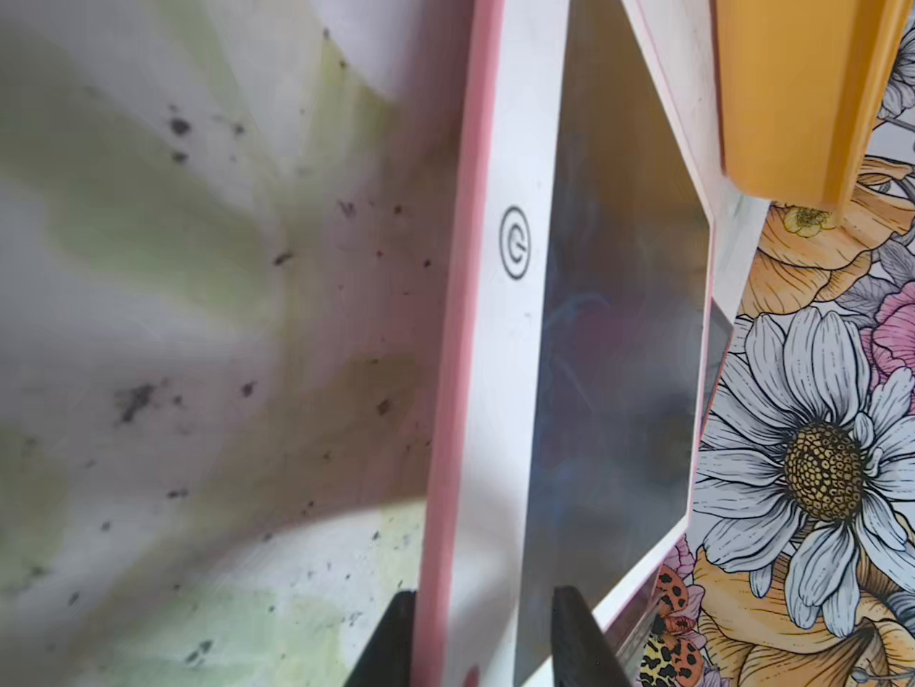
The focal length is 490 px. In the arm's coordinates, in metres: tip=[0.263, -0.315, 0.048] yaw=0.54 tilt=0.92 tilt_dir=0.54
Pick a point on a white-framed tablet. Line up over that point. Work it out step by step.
White-framed tablet: at (577, 309)
Going straight down, the gripper lands at: (493, 620)
Offset right in the picture ≈ 0.051 m
Offset up in the picture ≈ 0.040 m
Picture right, in the arm's axes = (cos(yaw), sin(yaw)) = (cos(0.54), sin(0.54)) = (0.858, 0.514)
Picture up, in the arm's axes = (-sin(yaw), cos(yaw)) = (-0.514, 0.858)
Move = offset right × picture right + offset up × picture up = 0.051 × (0.858, 0.514) + 0.040 × (-0.514, 0.858) = (0.023, 0.061) m
New position = tip + move = (0.263, -0.315) + (0.023, 0.061) = (0.286, -0.254) m
Distance to move = √(0.023² + 0.061²) = 0.065 m
Already lined up (within 0.02 m)? 0.065 ≥ 0.02, so no
